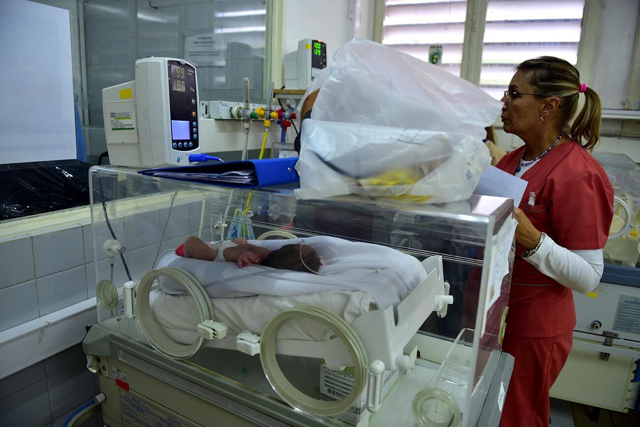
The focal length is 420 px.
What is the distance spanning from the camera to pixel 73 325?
4.74 ft

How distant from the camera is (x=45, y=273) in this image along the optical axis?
1.38 metres

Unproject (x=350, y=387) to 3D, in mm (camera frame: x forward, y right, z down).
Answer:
(833, 61, 345)

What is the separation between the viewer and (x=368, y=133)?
2.39 ft

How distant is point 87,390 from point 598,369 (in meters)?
2.28

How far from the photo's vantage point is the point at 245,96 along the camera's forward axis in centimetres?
226

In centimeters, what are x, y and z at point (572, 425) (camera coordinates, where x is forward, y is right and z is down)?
(222, 134, 112)

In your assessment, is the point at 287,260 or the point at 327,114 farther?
the point at 287,260

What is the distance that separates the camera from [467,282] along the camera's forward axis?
0.85 meters

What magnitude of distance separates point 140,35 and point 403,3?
2.40 m

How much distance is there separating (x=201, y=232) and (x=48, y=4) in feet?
3.21

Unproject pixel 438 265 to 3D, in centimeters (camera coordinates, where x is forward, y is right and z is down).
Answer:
(99, 28, 12)

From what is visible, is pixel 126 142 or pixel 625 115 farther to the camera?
pixel 625 115

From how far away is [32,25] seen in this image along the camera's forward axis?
1391 millimetres

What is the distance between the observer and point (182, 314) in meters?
1.00

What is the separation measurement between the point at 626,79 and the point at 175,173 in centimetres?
328

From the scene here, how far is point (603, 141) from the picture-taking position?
2969mm

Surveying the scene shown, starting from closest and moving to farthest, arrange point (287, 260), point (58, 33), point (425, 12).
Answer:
point (287, 260) < point (58, 33) < point (425, 12)

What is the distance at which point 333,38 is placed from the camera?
326 cm

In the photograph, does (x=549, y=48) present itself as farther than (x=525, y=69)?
Yes

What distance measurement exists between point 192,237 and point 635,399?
86.8 inches

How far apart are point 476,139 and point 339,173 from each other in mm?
239

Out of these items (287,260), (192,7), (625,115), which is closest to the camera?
(287,260)
